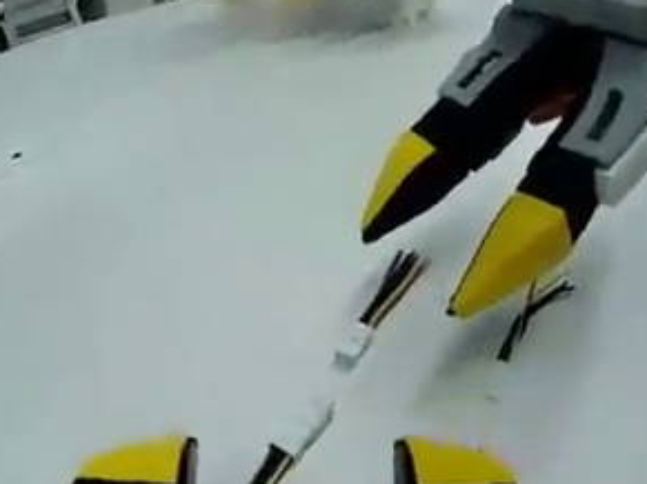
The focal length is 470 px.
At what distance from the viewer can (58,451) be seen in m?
0.145

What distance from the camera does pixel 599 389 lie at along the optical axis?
171 millimetres

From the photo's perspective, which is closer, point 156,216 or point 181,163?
point 156,216

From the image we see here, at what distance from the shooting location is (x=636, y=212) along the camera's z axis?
0.926 feet

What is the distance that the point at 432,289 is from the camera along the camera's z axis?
0.223m

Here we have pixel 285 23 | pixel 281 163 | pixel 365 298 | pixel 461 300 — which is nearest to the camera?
pixel 461 300

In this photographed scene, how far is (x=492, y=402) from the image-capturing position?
170mm

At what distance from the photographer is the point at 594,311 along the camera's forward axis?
0.207m

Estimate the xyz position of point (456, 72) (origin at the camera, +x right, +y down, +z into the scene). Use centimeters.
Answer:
(5.9, -7.3, 18.9)

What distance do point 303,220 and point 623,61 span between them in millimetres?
187

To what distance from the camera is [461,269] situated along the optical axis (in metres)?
0.234

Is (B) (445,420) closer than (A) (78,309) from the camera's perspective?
Yes

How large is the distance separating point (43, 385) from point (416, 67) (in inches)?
19.81

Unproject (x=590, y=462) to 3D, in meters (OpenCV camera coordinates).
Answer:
(0.102, 0.085, 0.143)

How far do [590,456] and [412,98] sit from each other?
1.191 feet

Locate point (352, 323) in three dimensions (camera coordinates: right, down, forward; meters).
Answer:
(0.013, 0.036, 0.205)

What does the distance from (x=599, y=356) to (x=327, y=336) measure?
0.127 metres

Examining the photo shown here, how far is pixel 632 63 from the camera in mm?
140

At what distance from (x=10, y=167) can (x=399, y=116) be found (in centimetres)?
33.9

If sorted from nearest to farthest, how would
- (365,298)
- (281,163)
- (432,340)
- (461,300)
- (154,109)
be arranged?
(461,300)
(432,340)
(365,298)
(281,163)
(154,109)

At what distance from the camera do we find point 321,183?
302mm

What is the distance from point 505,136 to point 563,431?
0.124m
